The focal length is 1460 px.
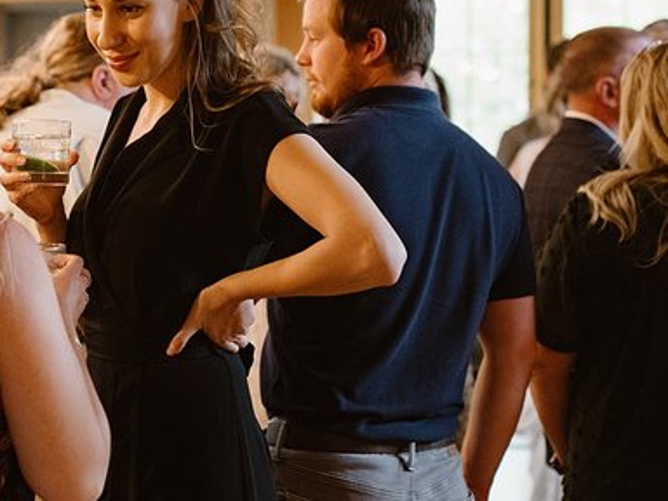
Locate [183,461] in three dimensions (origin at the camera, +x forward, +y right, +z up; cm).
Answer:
(203, -21, -29)

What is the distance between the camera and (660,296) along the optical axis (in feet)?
8.43

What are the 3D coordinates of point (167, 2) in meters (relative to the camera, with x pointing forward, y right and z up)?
(2.08, -0.24, 0.36)

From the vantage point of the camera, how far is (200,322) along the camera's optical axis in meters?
2.00

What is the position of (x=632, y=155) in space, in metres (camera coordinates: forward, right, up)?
(2.67, 0.52, 0.17)

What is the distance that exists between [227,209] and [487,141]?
38.8 ft

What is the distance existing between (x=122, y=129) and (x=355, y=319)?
48 cm

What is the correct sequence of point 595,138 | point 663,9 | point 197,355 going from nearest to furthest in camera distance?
point 197,355, point 595,138, point 663,9

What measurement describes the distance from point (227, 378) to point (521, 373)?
749 millimetres

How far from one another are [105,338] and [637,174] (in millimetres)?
1033

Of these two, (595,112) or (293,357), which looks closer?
(293,357)

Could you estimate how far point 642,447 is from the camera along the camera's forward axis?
2.58 metres

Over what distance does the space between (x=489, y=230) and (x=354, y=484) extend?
502 millimetres

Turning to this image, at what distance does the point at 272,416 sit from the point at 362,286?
0.47 metres

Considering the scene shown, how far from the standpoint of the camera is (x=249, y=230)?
6.81 feet

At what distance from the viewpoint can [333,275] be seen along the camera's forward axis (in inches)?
79.4

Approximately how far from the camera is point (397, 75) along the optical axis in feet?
8.21

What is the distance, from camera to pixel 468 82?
1358cm

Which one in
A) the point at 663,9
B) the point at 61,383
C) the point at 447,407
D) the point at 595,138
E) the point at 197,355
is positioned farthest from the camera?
the point at 663,9

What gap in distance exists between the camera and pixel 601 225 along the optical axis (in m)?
2.58

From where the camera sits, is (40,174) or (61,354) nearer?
(61,354)

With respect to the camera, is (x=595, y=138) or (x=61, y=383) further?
(x=595, y=138)

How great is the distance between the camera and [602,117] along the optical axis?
382 cm
